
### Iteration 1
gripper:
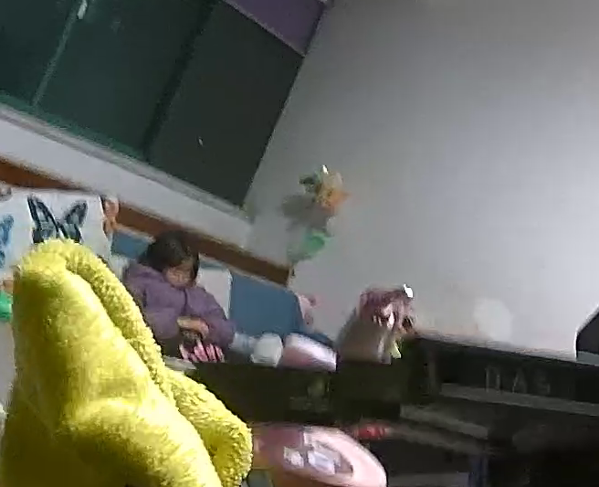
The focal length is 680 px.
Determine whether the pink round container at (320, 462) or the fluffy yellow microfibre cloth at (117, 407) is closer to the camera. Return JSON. {"value": "fluffy yellow microfibre cloth"}
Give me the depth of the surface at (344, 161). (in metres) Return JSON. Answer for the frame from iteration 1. {"value_m": 3.47}

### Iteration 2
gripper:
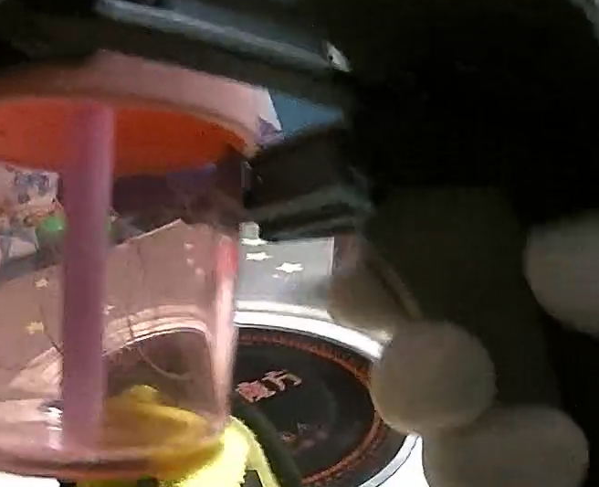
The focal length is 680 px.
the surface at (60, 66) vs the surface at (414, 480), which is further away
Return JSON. {"value": "surface at (414, 480)"}

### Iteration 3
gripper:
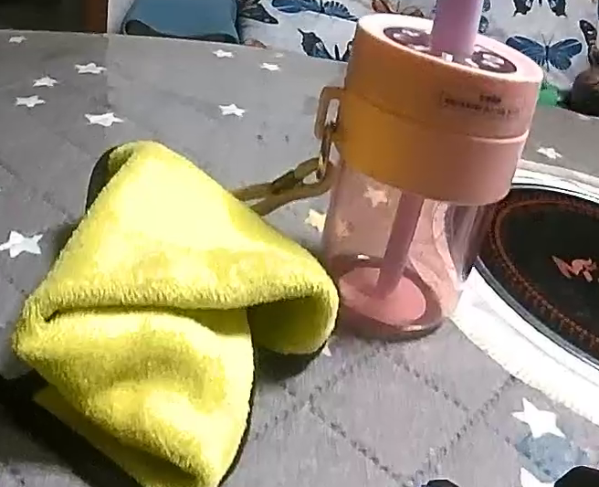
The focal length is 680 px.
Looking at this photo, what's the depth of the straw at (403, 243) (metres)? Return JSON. {"value_m": 0.29}
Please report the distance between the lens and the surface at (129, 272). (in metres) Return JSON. {"value_m": 0.21}
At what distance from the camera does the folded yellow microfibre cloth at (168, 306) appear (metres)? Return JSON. {"value_m": 0.22}
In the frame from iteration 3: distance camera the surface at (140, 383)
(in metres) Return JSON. {"value_m": 0.21}
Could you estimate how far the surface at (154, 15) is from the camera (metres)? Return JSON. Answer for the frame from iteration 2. {"value_m": 0.11}
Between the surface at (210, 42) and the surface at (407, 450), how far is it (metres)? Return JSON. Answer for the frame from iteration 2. {"value_m": 0.31}
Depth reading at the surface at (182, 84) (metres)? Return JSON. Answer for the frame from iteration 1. {"value_m": 3.46}
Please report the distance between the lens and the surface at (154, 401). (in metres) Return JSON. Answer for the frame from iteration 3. {"value_m": 0.21}
